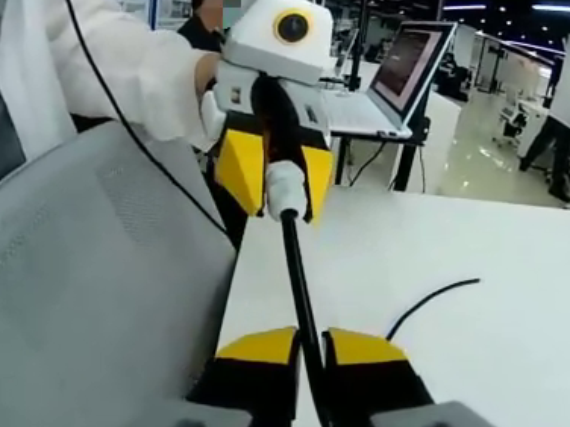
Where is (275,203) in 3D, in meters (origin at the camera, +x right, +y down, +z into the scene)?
(-0.005, -0.005, 0.152)

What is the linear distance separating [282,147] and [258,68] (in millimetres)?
71

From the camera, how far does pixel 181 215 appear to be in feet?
1.214

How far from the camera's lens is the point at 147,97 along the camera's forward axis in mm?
273

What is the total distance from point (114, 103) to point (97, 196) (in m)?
0.090

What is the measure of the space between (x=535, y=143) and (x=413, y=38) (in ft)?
10.549

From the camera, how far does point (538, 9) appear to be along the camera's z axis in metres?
2.976

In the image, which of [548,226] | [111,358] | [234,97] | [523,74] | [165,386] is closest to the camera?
[234,97]

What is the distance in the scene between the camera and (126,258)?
10.91 inches

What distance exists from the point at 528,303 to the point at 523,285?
4.6 centimetres

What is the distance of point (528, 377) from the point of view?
282 mm

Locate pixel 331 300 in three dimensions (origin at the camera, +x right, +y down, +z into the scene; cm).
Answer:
(5.9, 11.6, 41.0)

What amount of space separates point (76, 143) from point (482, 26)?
5.915 metres

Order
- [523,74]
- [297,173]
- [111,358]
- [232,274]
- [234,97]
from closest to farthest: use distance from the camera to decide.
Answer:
[297,173] → [234,97] → [111,358] → [232,274] → [523,74]

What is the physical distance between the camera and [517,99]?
3.106m

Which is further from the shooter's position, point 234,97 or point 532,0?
point 532,0

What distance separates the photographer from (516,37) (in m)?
3.707

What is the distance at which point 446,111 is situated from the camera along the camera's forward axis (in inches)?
68.76

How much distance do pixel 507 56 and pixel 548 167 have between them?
8.305 ft

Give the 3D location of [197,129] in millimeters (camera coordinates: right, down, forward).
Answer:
(-86, -80, 295)

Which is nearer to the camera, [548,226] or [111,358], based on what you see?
[111,358]

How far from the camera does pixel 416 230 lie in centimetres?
55.8

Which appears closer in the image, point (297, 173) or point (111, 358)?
point (297, 173)
